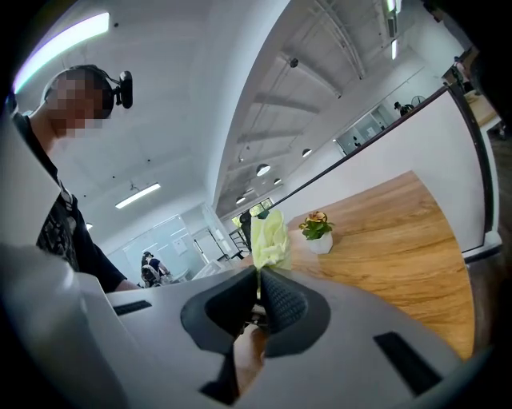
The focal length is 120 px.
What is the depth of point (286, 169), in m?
6.35
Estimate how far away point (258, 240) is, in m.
0.12
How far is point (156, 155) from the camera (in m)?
2.52
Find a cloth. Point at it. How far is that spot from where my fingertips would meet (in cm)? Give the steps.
Where the fingertips would meet: pixel (251, 264), depth ≈ 10.7 cm
Cloth: pixel (270, 236), depth ≈ 11.7 cm
Forward = object depth − fingertip depth = 11.7 − 10.7 = 1.0 cm
Right of the fingertips ≈ 1.9 cm
Down from the fingertips ≈ -2.5 cm
Total distance = √(forward² + right² + down²) = √(1.0² + 1.9² + (-2.5)²) = 3.3 cm
